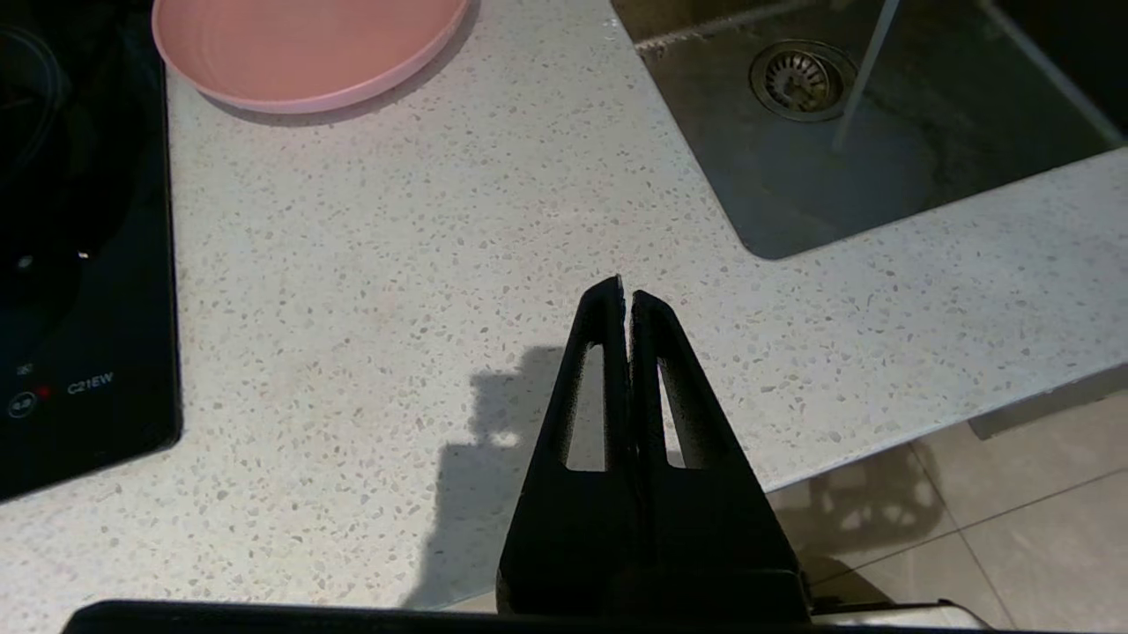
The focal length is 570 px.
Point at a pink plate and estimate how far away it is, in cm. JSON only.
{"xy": [309, 44], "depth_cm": 36.3}
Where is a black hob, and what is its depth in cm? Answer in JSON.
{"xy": [78, 246], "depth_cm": 30.6}
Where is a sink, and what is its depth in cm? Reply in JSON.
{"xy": [926, 175], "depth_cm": 56.4}
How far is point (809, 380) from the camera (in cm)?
26.8
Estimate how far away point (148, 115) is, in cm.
34.2
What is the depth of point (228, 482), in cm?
26.1
